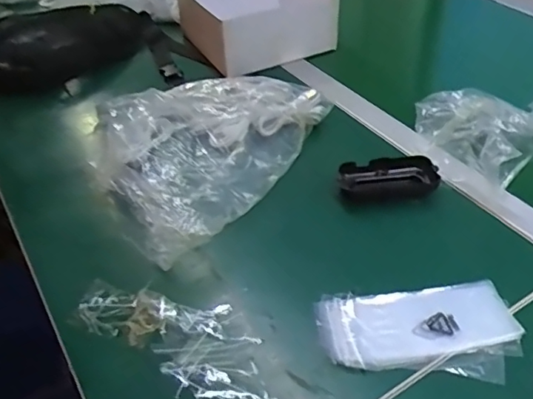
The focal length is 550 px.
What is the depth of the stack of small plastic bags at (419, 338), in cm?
49.0
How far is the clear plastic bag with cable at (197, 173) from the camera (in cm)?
64.4
